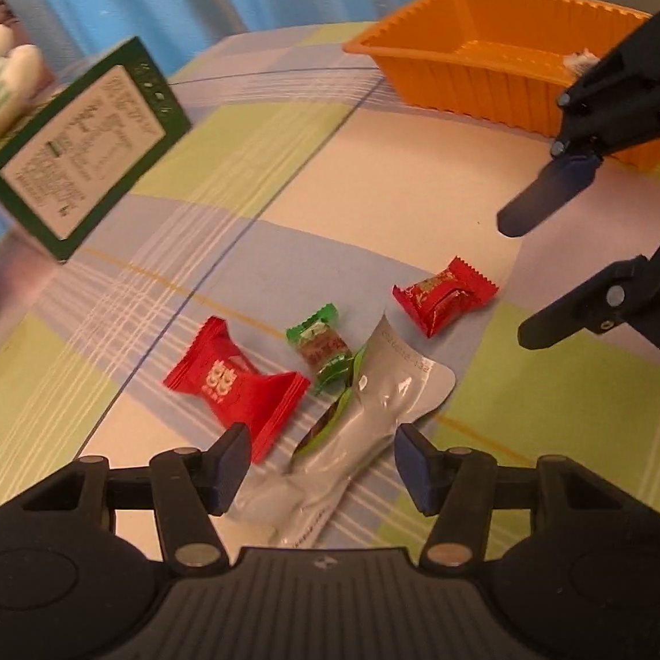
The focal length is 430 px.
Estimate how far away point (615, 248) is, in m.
0.205
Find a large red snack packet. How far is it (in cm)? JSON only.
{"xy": [238, 387], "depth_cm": 19.7}
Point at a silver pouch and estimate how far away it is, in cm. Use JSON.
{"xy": [382, 401], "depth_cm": 18.1}
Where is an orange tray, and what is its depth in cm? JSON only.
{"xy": [480, 61], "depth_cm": 22.9}
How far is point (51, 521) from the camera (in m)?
0.060
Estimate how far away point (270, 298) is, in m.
0.255
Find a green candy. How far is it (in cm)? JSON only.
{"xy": [321, 349], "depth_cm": 20.9}
